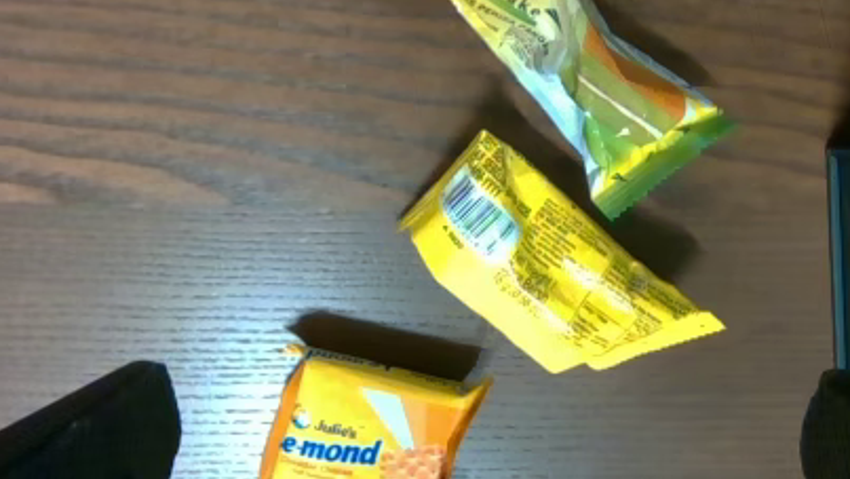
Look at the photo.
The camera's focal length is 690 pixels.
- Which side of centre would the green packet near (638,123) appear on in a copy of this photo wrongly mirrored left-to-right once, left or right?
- left
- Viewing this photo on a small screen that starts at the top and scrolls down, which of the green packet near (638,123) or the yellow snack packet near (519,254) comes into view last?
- the yellow snack packet
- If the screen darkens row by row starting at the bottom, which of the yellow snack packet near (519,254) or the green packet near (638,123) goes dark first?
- the yellow snack packet
